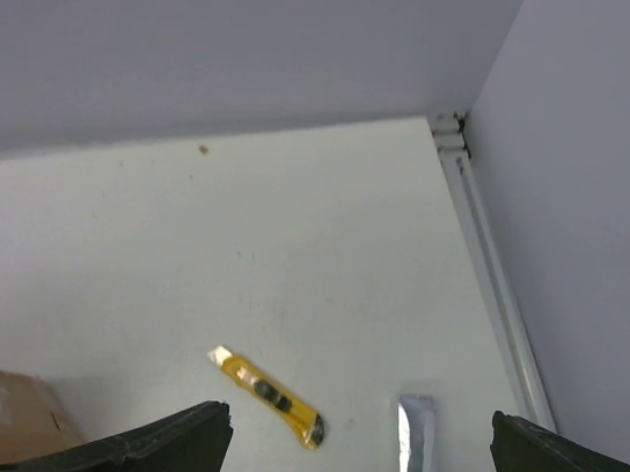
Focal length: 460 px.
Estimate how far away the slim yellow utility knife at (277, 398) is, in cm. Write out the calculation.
Actual span ≈ 14.1 cm
Opposite edges: (220, 346), (322, 440)
Apparent span = √((322 − 220)² + (440 − 346)²) = 139 px
Depth = focal length × actual span ÷ apparent span = 460 × 14.1 ÷ 139 = 46.7 cm
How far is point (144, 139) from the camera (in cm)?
54.5
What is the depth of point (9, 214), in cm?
50.1
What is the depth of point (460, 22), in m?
0.513
